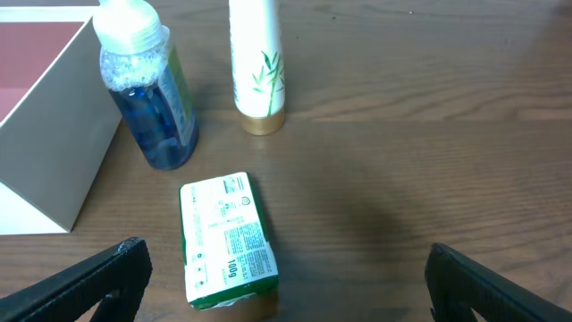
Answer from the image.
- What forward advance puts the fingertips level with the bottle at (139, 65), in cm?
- 13.1 centimetres
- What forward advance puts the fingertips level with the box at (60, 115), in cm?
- 13.2 centimetres
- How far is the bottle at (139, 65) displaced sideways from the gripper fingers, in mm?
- Left 98 millimetres
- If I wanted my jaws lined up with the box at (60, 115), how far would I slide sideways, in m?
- Left 0.164 metres
